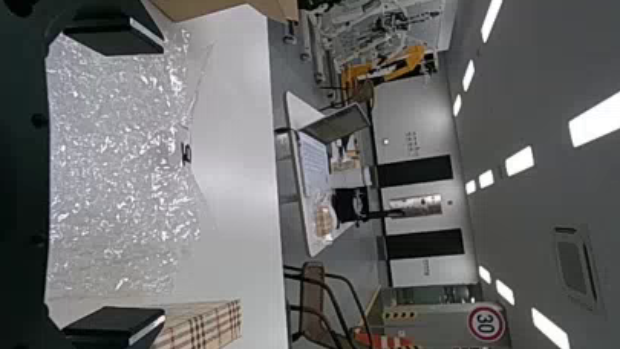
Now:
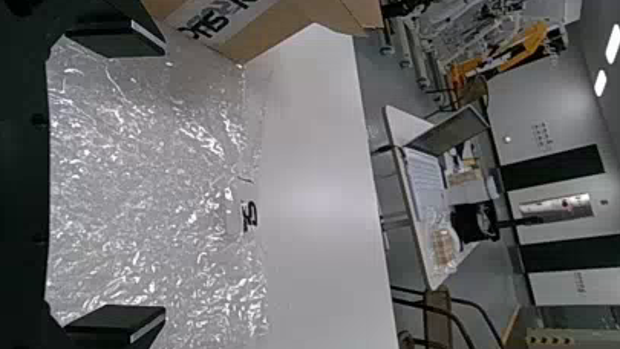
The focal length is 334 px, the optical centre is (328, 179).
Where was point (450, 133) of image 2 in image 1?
[338, 126]
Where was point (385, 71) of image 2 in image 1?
[286, 59]
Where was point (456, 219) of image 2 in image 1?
[336, 201]
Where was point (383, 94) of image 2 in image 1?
[284, 80]
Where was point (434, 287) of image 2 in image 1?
[313, 254]
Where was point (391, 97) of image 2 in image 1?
[291, 84]
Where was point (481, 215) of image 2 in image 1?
[356, 198]
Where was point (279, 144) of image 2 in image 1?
[204, 105]
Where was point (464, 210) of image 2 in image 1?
[343, 194]
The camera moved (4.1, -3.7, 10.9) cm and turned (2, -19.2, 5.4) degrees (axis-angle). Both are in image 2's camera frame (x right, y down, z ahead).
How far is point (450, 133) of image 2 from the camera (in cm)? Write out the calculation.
Match in image 1: (338, 126)
Lens distortion: small
With the camera's turn undone = (338, 126) rotated by (-2, 19.2, -5.4) degrees = (450, 129)
Disparity in y = 129 - 133 = -4 px, too small to triangulate
Estimated depth ~ 110.5 cm
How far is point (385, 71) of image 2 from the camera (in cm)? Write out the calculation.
Match in image 1: (286, 59)
Lens distortion: small
With the camera's turn undone = (286, 59) rotated by (-2, 19.2, -5.4) degrees = (388, 70)
Disparity in x = 388 - 385 = 3 px, too small to triangulate
Estimated depth ~ 344.8 cm
